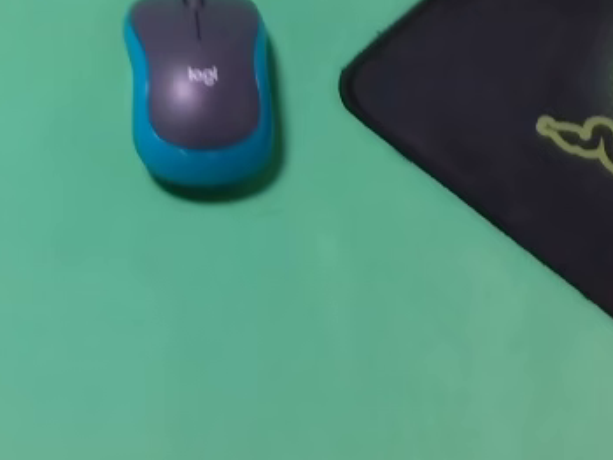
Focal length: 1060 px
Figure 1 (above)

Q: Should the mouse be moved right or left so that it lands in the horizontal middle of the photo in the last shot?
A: Right
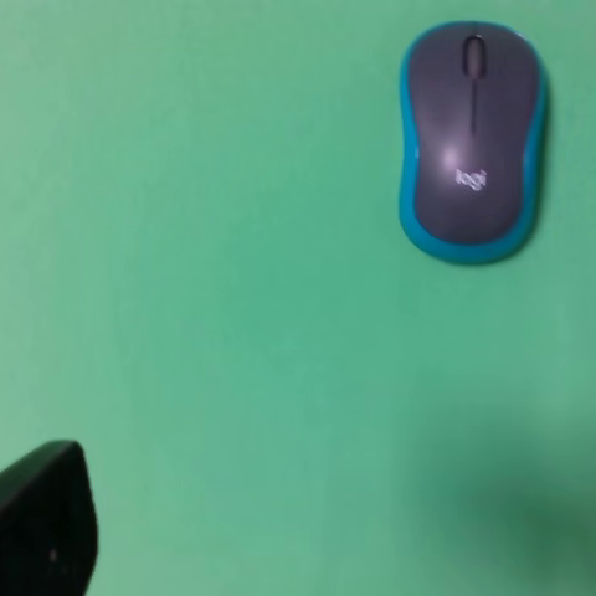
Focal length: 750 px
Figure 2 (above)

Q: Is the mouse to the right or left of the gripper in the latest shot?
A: Right
